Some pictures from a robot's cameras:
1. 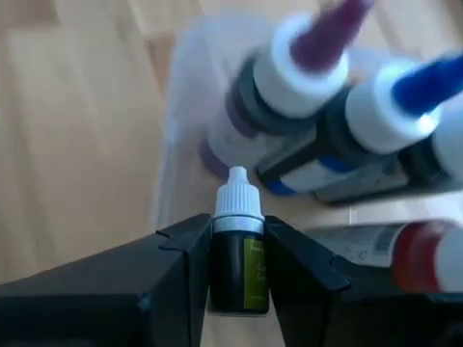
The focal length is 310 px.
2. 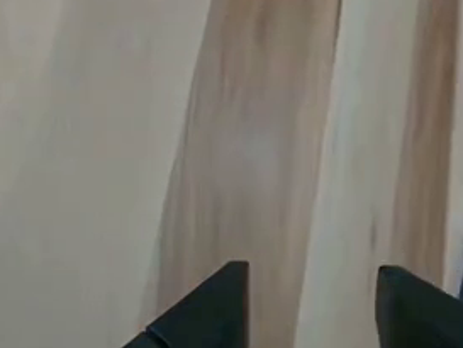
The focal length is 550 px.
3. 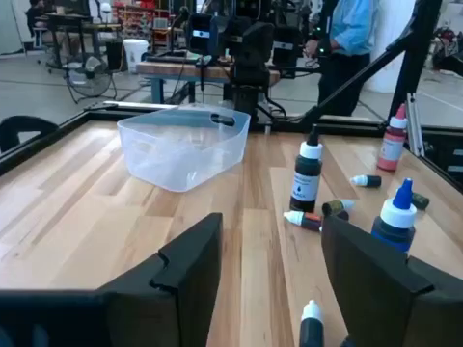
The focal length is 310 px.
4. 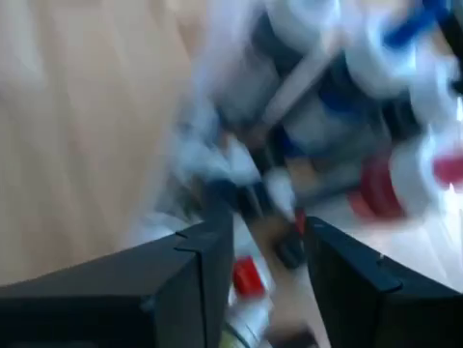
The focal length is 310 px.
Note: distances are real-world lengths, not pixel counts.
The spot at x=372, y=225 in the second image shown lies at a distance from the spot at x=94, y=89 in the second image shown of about ninety-five millimetres.
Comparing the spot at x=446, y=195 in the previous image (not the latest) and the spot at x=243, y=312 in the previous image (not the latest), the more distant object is the spot at x=446, y=195 in the previous image (not the latest).
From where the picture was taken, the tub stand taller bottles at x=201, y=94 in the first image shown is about one hundred ninety-one millimetres away.
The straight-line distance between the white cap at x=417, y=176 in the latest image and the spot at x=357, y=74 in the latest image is fifty millimetres.
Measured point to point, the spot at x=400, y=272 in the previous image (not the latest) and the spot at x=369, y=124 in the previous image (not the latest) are seven hundred ninety-six millimetres apart.
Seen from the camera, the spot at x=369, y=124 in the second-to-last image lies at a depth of seven hundred seventy-eight millimetres.
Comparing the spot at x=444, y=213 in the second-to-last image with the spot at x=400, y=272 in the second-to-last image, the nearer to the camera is the spot at x=400, y=272 in the second-to-last image.
